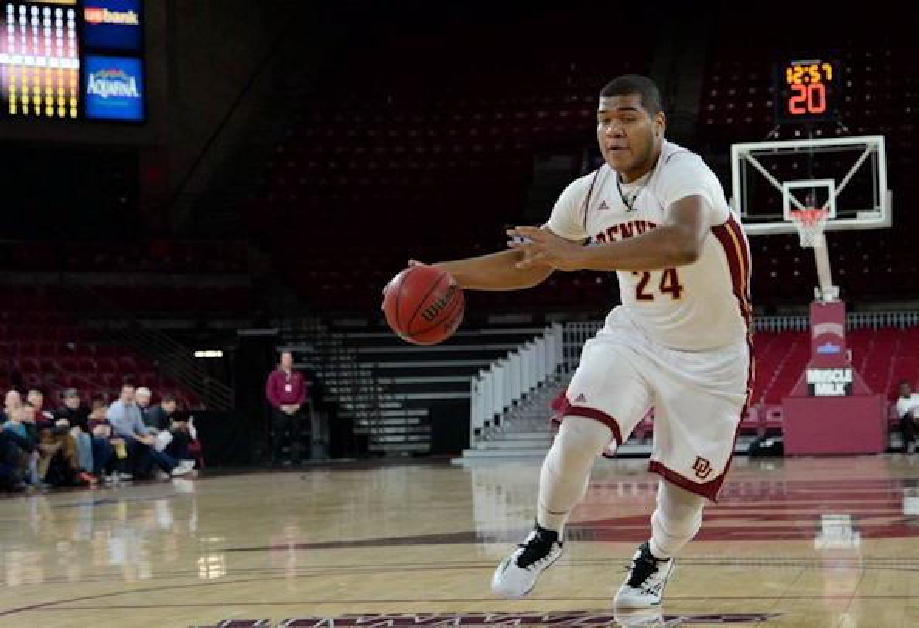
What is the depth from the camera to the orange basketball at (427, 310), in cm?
478.9
